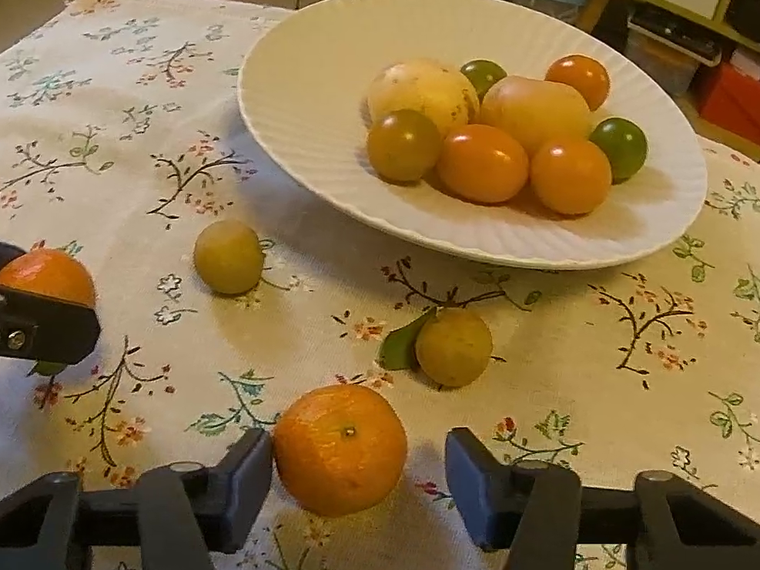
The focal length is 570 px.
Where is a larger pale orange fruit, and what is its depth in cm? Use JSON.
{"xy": [339, 444], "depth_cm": 14.9}
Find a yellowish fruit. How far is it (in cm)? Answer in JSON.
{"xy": [433, 88], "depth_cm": 22.9}
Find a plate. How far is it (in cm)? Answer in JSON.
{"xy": [305, 78], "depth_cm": 25.0}
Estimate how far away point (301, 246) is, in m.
0.226
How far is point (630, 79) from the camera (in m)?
0.263
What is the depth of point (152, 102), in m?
0.265
